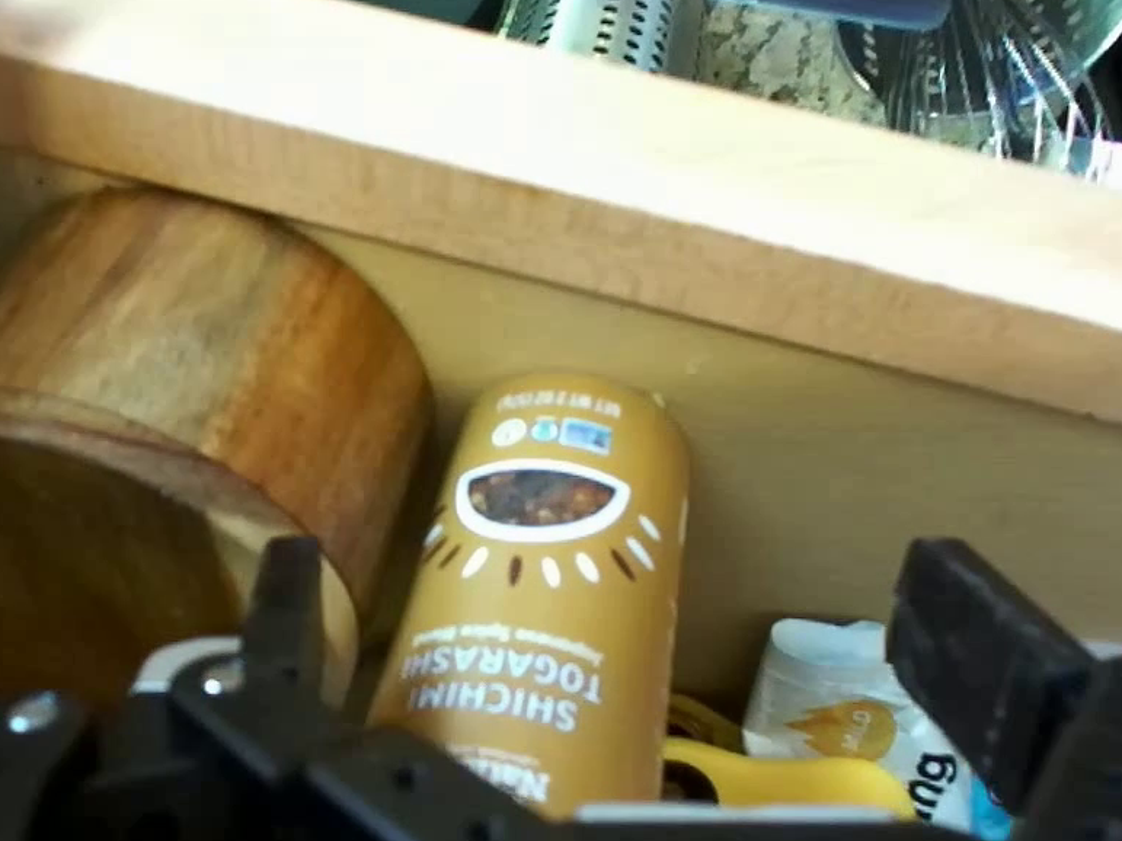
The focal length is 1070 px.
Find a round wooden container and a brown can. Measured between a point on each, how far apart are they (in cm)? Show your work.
Round wooden container: pixel (163, 361), depth ≈ 16.2 cm
Brown can: pixel (549, 594), depth ≈ 16.3 cm
Gap across the image ≈ 6.9 cm
Depth gap = 16.3 - 16.2 = 0.1 cm
Total distance = √(gap across the image² + depth gap²) = √(6.9² + 0.1²) = 6.9 cm
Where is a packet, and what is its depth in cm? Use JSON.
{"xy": [834, 687], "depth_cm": 23.9}
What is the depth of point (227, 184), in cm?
18.3
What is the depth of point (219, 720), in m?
0.108
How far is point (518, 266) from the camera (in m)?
0.181
